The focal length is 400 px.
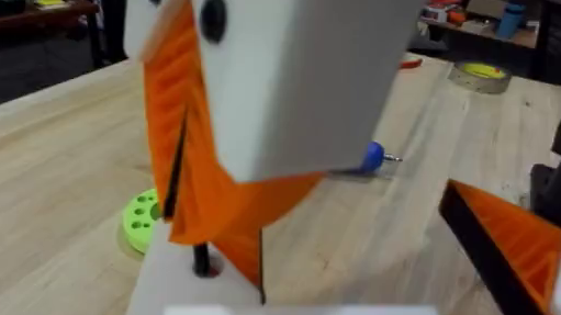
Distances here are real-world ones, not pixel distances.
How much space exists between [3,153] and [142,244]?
25.9 centimetres

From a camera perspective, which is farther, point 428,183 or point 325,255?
point 428,183

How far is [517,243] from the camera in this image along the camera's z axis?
0.349ft

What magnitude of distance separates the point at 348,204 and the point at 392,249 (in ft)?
0.241

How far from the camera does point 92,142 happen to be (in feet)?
1.665

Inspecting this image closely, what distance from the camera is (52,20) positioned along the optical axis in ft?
4.414

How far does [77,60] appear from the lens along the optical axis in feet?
9.159

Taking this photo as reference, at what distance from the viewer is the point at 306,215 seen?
0.430 metres

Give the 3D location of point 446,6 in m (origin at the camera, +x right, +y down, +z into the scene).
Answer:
(0.804, -0.737, 2.001)

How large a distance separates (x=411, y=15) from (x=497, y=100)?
753mm

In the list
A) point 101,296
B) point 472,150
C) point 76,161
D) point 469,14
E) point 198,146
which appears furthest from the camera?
point 469,14

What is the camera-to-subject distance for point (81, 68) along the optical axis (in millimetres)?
2665

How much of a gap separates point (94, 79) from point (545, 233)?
700 millimetres

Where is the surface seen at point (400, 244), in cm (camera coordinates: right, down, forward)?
(12.0, 8.7, 40.9)

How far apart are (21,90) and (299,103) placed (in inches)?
107.99

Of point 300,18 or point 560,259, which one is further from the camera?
point 560,259

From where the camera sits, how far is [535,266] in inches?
3.95

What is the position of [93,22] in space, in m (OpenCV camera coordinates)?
(-0.869, -0.628, 1.824)

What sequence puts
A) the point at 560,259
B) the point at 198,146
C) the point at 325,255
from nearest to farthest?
the point at 560,259
the point at 198,146
the point at 325,255

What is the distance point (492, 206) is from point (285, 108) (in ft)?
0.237

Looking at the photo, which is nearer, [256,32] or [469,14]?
[256,32]

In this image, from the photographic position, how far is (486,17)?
195.4 cm

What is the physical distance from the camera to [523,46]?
1.816 metres
